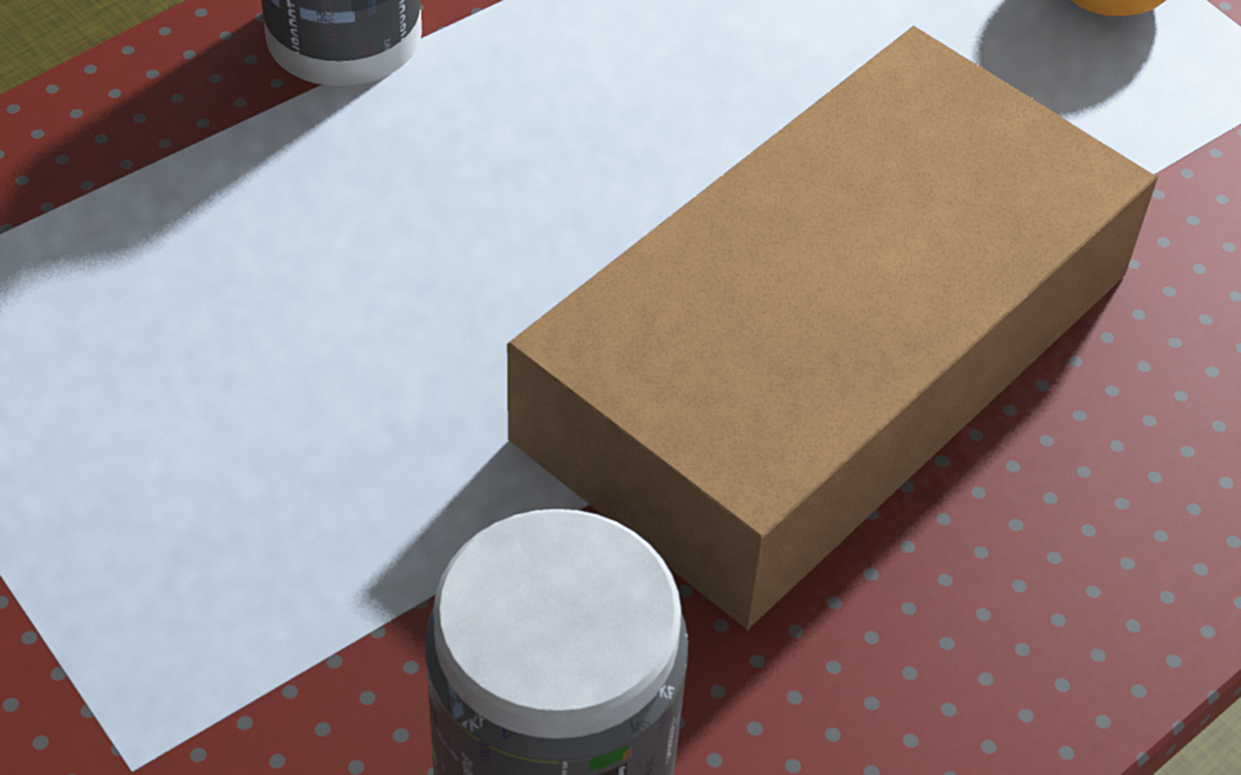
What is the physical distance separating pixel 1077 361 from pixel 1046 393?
22 mm

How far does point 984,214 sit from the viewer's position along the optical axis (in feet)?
2.779

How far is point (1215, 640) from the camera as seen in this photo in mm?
803

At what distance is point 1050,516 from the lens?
32.86 inches

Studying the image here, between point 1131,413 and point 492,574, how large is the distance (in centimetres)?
32.2

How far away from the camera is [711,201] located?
846mm

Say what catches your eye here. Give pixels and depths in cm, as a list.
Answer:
- jar (556,652): 64.3 cm

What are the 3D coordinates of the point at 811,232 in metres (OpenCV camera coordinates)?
(0.073, -0.060, 0.838)

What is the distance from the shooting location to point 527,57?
38.53 inches

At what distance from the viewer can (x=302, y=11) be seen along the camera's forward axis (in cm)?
93.2

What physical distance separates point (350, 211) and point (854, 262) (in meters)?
0.222

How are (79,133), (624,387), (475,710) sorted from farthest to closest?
(79,133)
(624,387)
(475,710)

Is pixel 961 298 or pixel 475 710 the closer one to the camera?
pixel 475 710

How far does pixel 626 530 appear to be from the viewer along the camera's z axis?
2.203ft

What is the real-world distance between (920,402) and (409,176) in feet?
0.847

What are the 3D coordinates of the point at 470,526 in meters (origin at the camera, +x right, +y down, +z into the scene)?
(-0.056, 0.052, 0.822)

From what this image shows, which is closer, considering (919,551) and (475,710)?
(475,710)

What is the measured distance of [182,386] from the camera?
2.815ft
